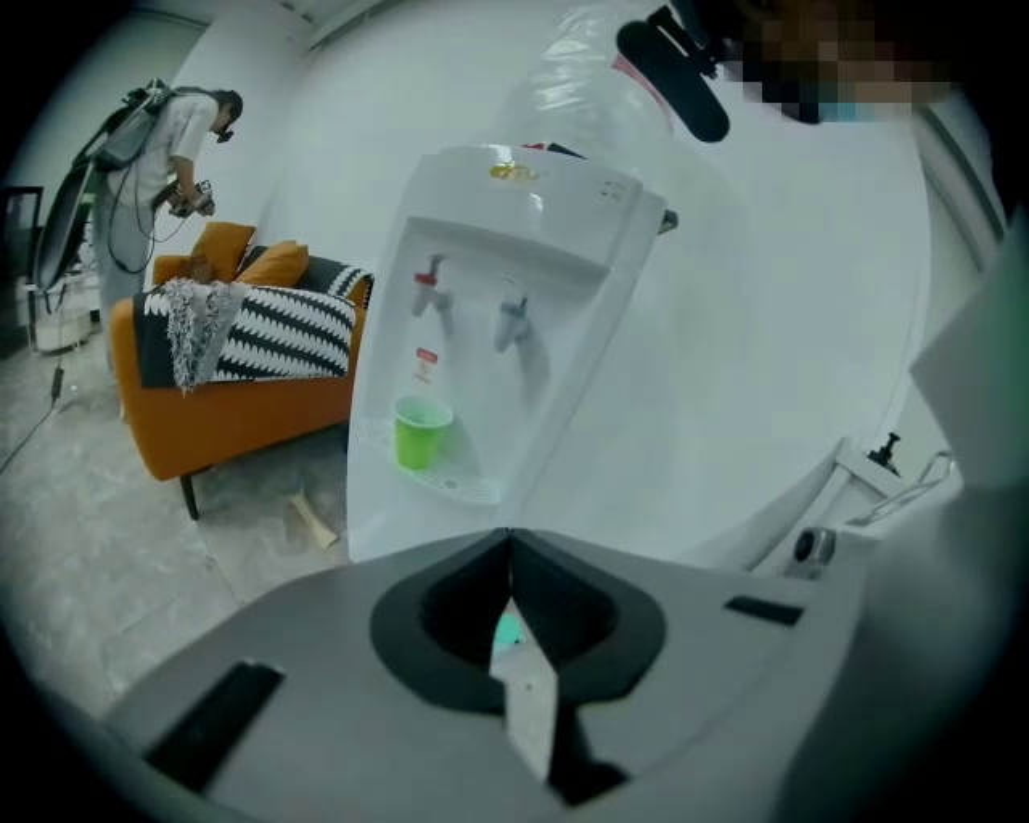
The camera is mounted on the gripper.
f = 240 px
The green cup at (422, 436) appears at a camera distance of 25.8 cm.
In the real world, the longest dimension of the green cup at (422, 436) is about 9.0 cm.
